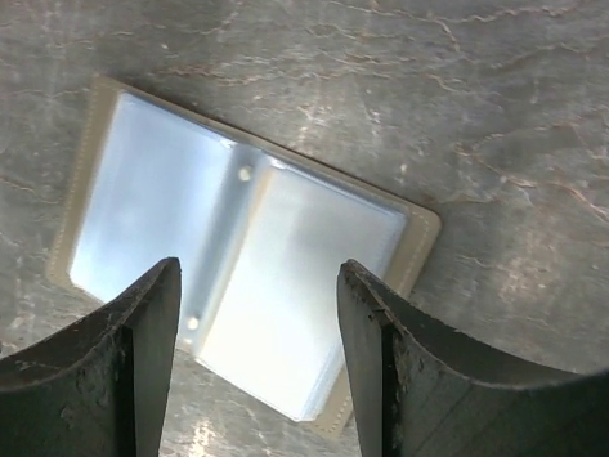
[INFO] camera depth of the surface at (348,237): 19.4 cm
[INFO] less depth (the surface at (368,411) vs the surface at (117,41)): The surface at (368,411)
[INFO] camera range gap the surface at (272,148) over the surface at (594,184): 3.2 cm
